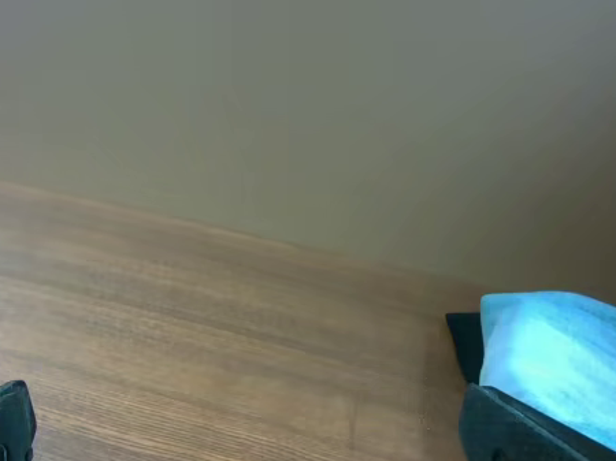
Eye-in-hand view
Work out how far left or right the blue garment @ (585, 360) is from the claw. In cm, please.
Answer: 25.0 centimetres to the right.
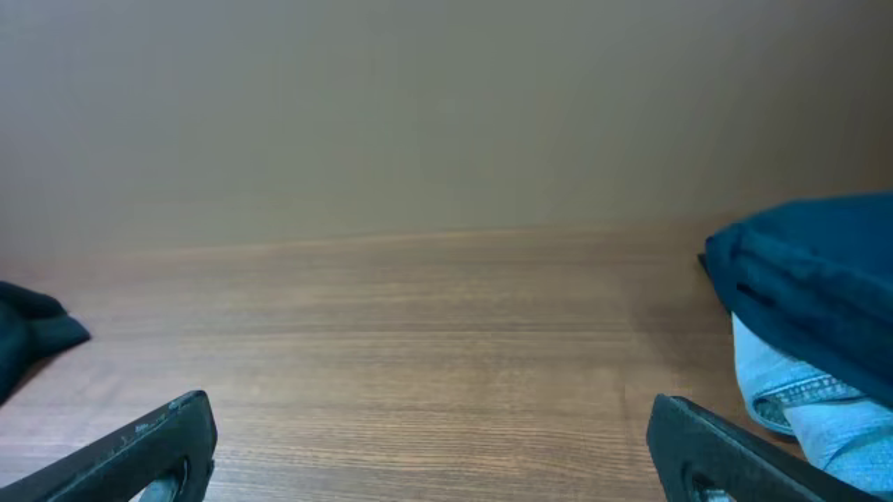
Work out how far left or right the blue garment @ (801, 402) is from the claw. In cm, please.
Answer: 20.7 centimetres to the right.
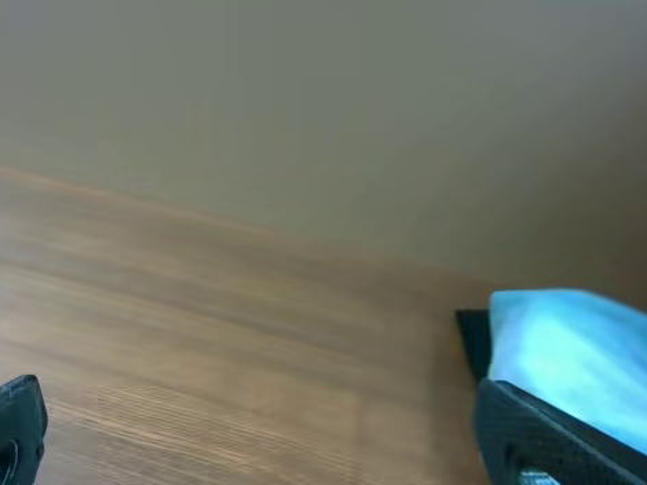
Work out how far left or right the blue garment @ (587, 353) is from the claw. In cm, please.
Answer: 24.5 centimetres to the right.
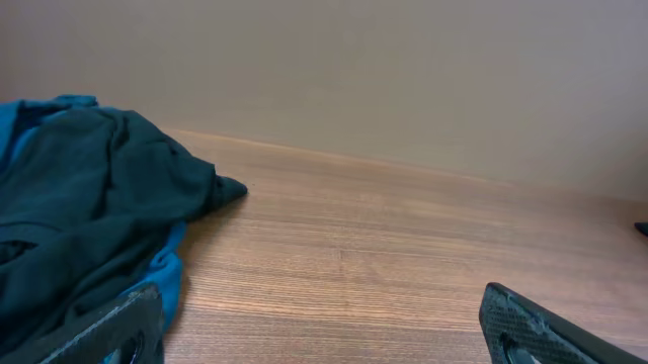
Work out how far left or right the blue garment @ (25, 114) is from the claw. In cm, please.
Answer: 30.0 centimetres to the left.
